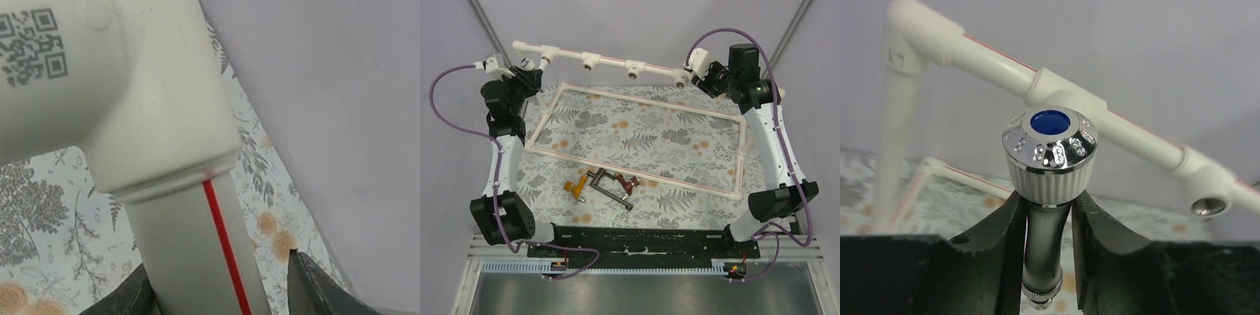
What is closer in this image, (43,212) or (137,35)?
(137,35)

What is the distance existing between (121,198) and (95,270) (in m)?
0.409

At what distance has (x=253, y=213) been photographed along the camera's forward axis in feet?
1.970

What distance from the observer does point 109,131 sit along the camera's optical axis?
94mm

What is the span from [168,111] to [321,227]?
59.7 centimetres

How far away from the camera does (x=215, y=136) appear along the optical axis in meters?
0.099

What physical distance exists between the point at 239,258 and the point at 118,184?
1.22 inches

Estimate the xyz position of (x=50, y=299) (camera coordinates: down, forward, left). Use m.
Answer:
(0.134, 0.458, 0.151)

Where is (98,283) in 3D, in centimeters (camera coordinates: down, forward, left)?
(12.6, 48.5, 11.1)

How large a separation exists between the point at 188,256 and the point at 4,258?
1.284 ft

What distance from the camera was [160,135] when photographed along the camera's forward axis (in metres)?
0.093

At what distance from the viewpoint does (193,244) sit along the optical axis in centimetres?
10.2

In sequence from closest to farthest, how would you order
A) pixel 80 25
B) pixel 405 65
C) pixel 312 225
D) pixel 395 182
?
pixel 80 25
pixel 405 65
pixel 395 182
pixel 312 225

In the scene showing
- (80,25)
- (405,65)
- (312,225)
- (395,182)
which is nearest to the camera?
(80,25)

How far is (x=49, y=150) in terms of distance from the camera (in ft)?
0.305

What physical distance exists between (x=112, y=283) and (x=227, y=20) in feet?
1.069

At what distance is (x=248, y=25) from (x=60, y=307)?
1.197ft

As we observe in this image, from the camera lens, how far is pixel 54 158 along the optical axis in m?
0.480

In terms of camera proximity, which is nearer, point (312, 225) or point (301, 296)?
point (301, 296)

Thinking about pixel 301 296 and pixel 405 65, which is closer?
pixel 301 296

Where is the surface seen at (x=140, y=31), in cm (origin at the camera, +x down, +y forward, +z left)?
(-2.3, 9.2, 1.3)

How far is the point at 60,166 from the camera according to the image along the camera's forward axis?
1.581 feet

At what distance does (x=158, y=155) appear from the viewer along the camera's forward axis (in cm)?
9.4
